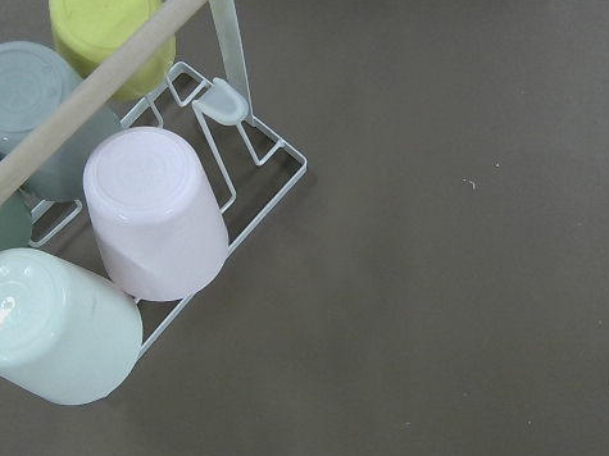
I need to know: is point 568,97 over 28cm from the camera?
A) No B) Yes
B
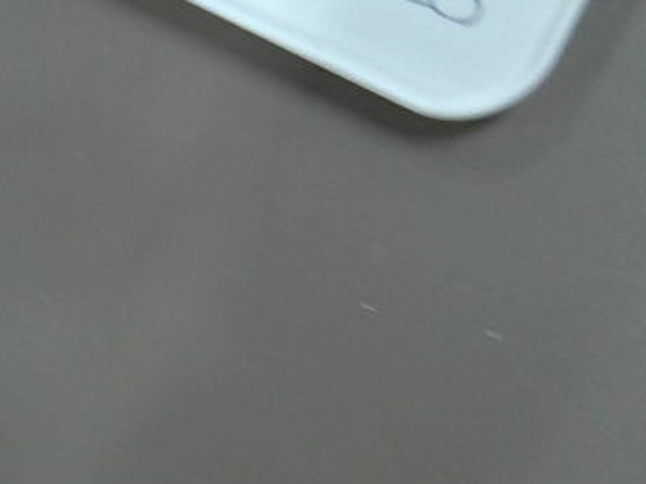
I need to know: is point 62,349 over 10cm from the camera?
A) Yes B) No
A
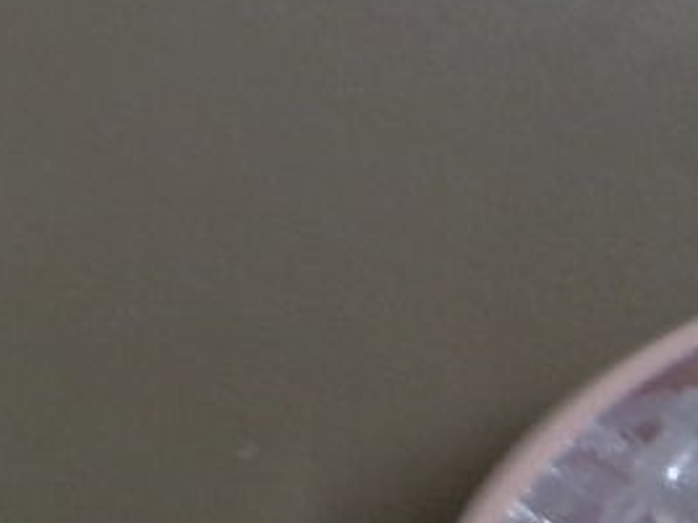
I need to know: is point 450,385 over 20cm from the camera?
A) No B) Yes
B
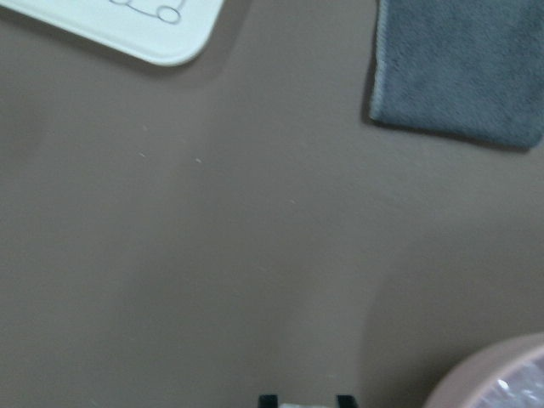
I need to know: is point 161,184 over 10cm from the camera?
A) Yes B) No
A
